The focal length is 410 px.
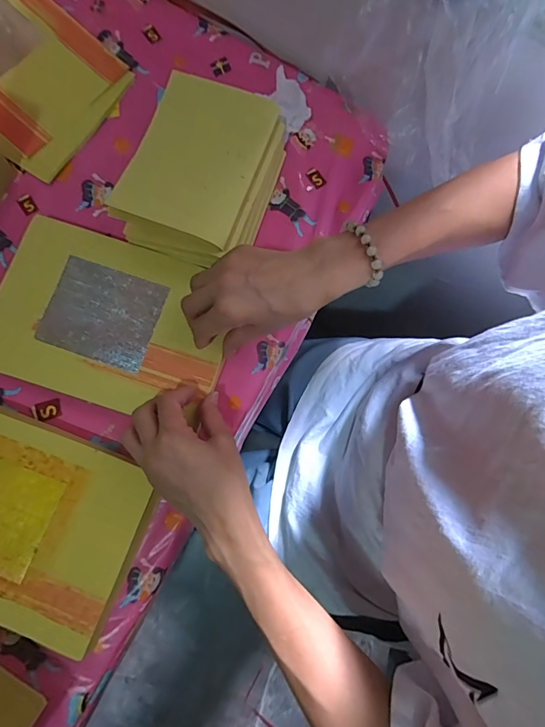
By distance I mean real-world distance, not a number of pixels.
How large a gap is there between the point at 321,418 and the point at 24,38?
1.899 ft

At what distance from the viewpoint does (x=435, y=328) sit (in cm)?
88.6

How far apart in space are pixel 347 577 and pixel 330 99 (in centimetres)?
54.7

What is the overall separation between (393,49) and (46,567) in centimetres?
57.3

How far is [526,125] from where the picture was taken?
1.400 ft

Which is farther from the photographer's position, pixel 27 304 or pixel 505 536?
pixel 27 304

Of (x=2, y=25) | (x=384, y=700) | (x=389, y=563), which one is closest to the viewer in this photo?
(x=384, y=700)

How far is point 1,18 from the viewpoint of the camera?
469 mm

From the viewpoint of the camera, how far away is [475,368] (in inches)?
11.86

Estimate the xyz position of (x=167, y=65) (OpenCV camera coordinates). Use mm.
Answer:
(-121, -341, 464)

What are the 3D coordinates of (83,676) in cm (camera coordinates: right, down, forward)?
(-16.7, 27.7, 35.8)

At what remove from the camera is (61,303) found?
15.64 inches

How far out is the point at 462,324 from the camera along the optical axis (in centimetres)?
86.8

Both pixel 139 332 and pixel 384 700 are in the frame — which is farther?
pixel 139 332

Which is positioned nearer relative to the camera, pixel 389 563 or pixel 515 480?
pixel 515 480

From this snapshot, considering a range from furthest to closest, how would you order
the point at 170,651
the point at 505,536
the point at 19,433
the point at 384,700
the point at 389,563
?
the point at 170,651 > the point at 19,433 > the point at 389,563 > the point at 384,700 > the point at 505,536

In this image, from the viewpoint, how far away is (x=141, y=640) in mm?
1011

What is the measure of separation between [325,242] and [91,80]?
357 millimetres

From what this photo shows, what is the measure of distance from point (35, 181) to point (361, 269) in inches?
14.37

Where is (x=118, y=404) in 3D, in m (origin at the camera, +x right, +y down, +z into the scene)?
(-0.147, 0.039, 0.387)

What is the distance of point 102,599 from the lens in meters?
0.346

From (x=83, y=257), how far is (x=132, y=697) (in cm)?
110.6

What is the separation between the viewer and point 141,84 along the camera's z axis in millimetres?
461
